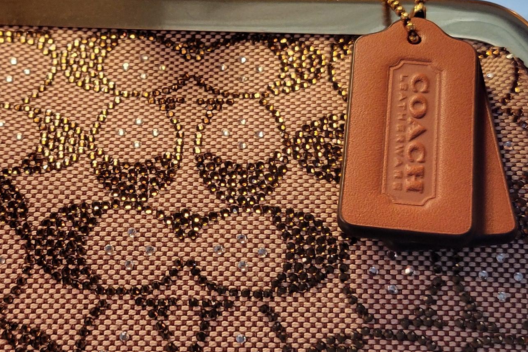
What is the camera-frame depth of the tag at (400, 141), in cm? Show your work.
Opposite edges: (419, 18), (404, 233)
Physical size parallel to the image plane ≈ 5.1 cm
Apparent size = √((419 - 404)² + (233 - 18)²) = 216 px
Focal length ≈ 1250 px
Depth = focal length · physical size / apparent size = 1250 · 5.1 / 216 = 29.5 cm
